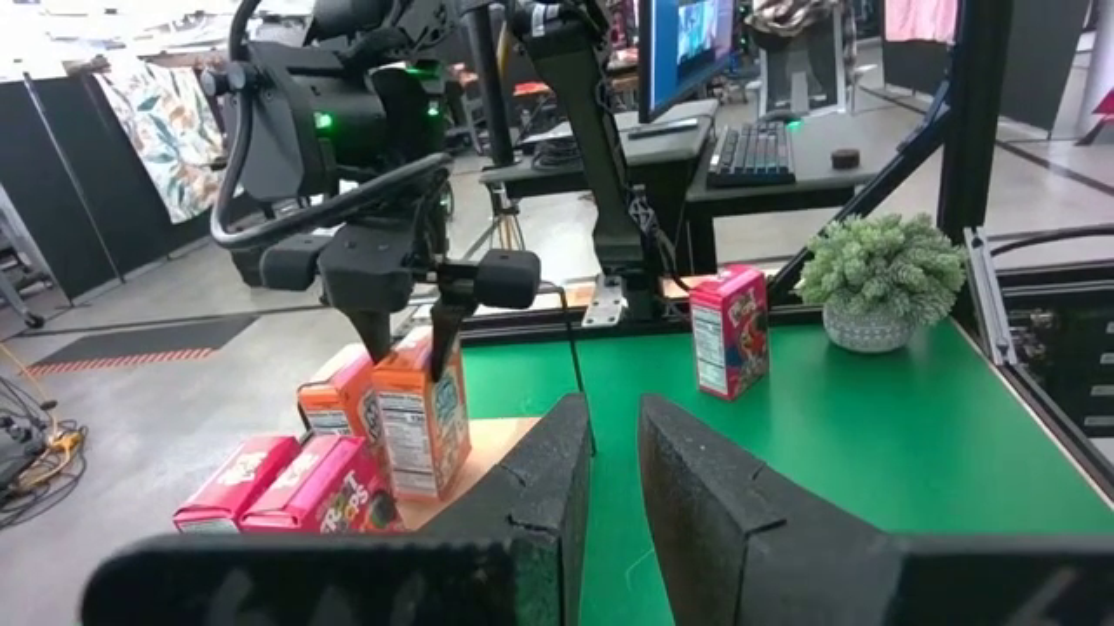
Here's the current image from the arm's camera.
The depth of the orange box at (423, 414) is 41.4 cm.
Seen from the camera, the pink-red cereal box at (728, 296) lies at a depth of 54.8 cm.
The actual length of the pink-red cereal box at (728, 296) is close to 13.4 cm.
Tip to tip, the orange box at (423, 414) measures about 13.3 cm.
